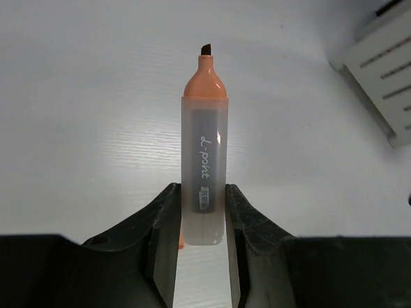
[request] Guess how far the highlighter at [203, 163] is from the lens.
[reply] 13.0 cm
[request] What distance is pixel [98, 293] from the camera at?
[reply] 5.1 cm
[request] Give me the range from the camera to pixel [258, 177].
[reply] 32.0 cm
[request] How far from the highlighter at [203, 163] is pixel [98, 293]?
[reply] 8.4 cm
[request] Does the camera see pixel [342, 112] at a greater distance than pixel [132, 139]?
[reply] yes
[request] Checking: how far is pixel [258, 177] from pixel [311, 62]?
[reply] 21.3 cm
